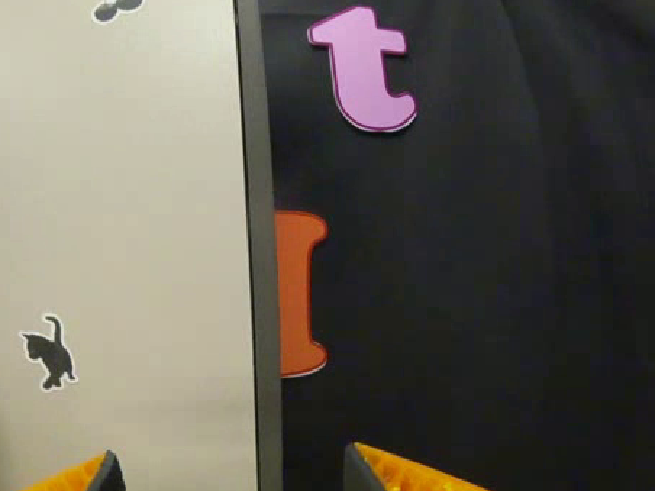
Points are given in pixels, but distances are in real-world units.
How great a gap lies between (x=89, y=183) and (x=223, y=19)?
0.612 feet

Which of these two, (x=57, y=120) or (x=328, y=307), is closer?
(x=57, y=120)

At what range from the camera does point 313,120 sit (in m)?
0.895

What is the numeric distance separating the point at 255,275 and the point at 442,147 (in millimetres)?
758

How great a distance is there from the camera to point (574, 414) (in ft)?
2.723

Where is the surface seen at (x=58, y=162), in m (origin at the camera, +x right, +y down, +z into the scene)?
(-0.201, -0.072, 0.302)

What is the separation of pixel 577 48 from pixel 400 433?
1017mm

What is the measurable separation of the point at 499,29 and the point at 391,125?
19.39 inches

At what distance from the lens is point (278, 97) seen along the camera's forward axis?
878 mm

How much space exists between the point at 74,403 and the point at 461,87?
103.6 centimetres

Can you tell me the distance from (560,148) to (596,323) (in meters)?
0.423

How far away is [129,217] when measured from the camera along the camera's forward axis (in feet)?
1.028

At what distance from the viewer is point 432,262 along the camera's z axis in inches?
37.09

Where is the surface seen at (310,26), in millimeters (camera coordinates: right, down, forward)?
(-13, -546, 920)

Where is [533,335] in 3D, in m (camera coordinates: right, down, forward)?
(0.474, 0.223, 0.951)

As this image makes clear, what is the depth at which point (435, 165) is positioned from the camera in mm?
963

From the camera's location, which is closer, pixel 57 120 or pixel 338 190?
pixel 57 120

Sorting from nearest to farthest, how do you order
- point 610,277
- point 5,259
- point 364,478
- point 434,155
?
1. point 364,478
2. point 5,259
3. point 610,277
4. point 434,155

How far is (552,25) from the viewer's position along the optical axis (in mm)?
891

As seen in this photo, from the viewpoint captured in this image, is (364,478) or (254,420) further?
(254,420)

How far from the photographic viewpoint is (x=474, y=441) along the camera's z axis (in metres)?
0.938

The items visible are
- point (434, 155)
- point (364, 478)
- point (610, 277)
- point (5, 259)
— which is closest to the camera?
point (364, 478)

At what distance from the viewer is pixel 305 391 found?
0.869 m
